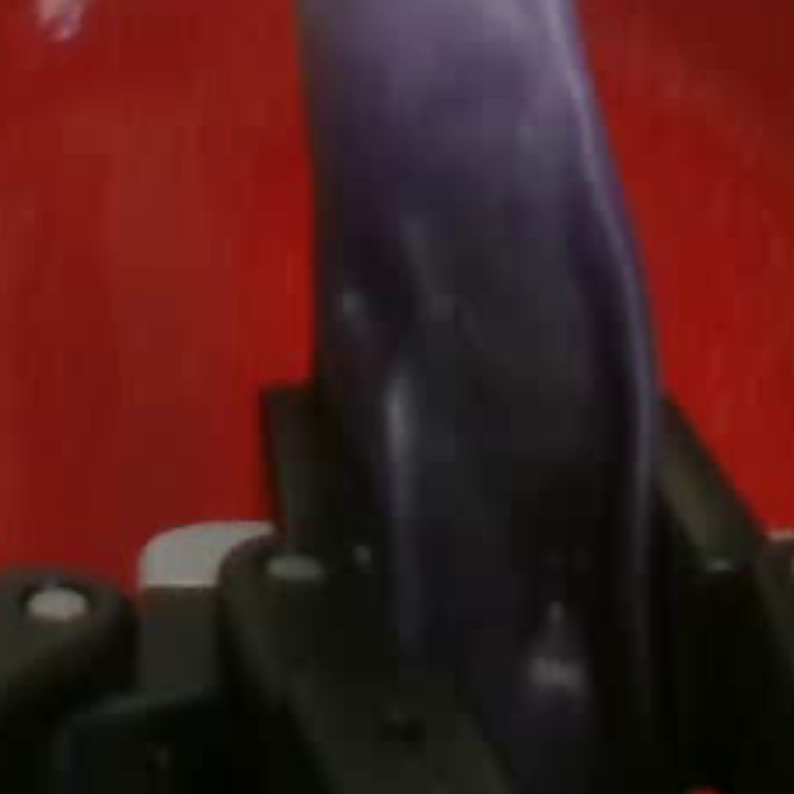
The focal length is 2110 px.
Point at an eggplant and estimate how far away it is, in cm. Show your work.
Pixel: (463, 215)
Endpoints: (317, 200), (614, 174)
Size in the image = √((614 − 317)² + (200 − 174)²) = 298 px
Physical size ≈ 2.2 cm
Depth = focal length × physical size ÷ size in the image = 2110 × 2.2 ÷ 298 = 15.6 cm
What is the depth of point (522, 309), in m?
0.153
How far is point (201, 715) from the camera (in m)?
0.135
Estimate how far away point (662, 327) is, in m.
0.291
